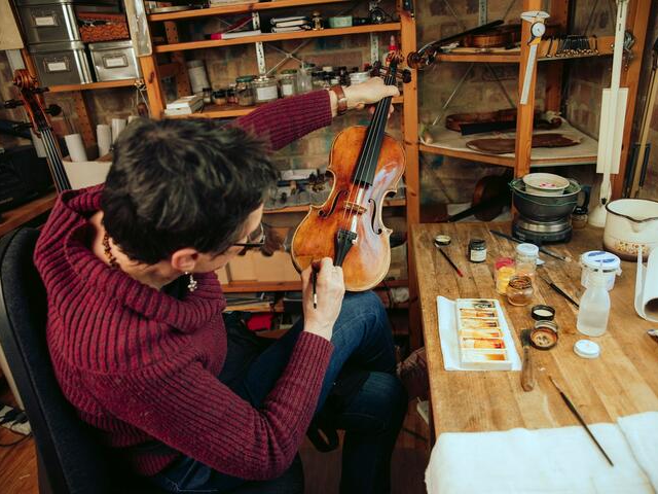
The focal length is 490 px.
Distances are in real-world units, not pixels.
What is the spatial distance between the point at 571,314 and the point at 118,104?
91.2 inches

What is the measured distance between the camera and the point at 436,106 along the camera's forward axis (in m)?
2.36

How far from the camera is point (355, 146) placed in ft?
5.42

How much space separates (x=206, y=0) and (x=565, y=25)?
4.80ft

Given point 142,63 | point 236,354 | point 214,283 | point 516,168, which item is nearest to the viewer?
point 214,283

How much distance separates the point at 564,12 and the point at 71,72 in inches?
82.0

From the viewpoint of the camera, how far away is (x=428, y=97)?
2.35m

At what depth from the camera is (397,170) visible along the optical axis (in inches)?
65.3

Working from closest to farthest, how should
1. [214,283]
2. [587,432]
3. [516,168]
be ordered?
[587,432] → [214,283] → [516,168]

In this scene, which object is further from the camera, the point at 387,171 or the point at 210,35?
the point at 210,35

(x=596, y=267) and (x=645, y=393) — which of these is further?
(x=596, y=267)

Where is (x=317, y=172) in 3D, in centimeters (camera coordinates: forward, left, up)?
(247, 6, 37)

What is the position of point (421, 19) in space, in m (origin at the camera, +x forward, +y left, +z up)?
(2.19, -0.41, 1.02)

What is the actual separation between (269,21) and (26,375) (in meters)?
1.77

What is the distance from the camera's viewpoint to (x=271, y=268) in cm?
237

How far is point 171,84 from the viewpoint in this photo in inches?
96.1

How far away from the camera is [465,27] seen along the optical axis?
218 cm

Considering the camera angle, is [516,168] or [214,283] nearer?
[214,283]

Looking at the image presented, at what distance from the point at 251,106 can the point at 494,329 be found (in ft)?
4.94

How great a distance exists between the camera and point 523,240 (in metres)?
1.54

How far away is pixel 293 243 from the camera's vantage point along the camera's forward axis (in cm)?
151

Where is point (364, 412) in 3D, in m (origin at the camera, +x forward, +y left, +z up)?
(1.29, -0.09, -0.43)

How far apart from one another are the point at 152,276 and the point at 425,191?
1.87 meters
